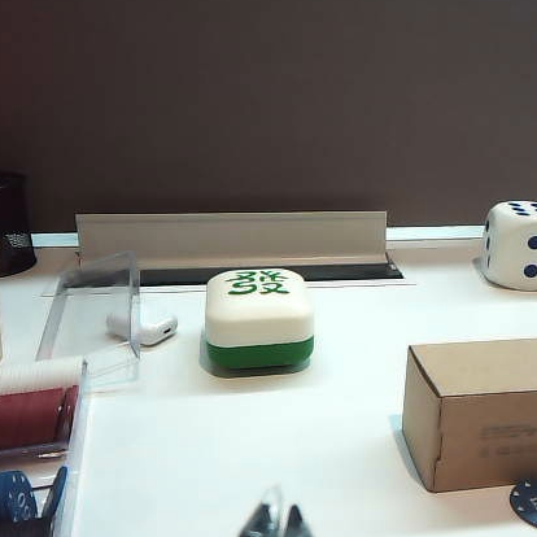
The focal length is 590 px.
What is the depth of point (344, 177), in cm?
73.6
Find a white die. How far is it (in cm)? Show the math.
Position in the image: (528, 234)
Endpoints: (527, 201), (527, 289)
Span in the image = 289 − 201 = 88 px
Actual span ≈ 10.1 cm
Distance = focal length × actual span ÷ span in the image = 590 × 10.1 ÷ 88 = 67.7 cm
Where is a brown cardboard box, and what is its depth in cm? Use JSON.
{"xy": [509, 411], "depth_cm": 33.9}
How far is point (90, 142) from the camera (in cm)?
67.2
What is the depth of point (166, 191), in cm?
71.0
